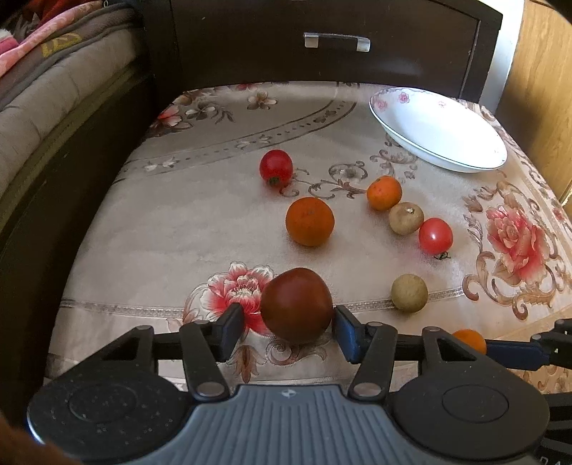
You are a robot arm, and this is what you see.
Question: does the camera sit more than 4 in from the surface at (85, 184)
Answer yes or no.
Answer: yes

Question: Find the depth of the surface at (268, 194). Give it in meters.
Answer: 0.230

